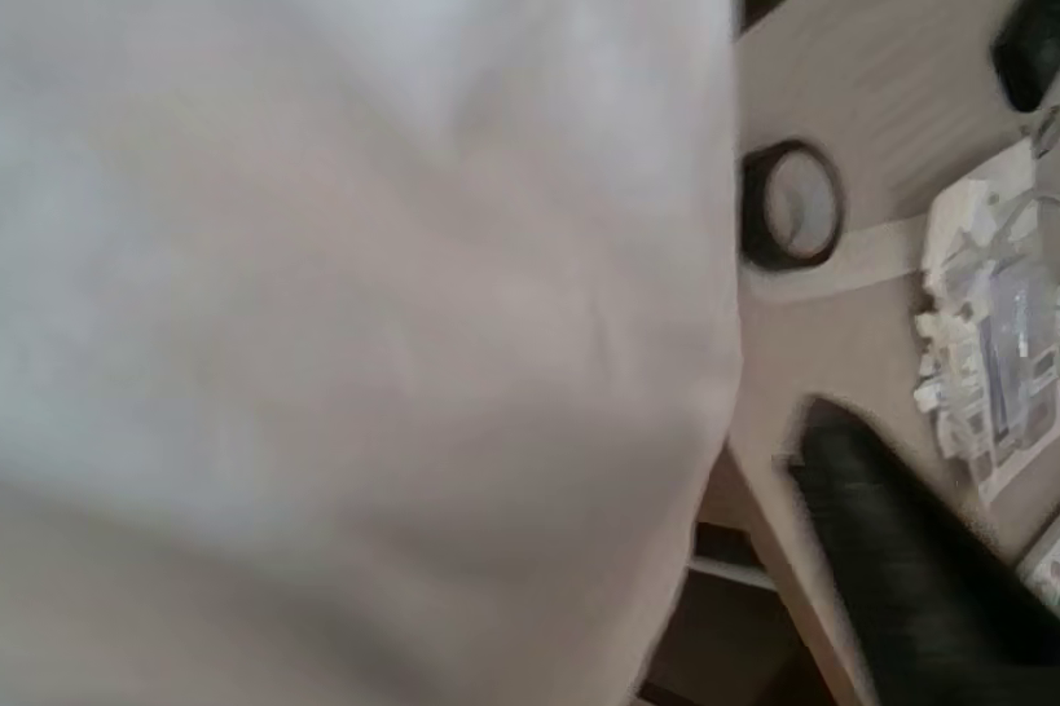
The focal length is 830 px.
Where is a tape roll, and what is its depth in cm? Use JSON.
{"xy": [794, 204], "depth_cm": 35.4}
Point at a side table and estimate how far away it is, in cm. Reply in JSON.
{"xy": [839, 322], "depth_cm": 39.6}
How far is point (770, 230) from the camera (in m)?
0.34
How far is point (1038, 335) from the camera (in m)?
0.43
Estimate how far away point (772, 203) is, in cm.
34.7
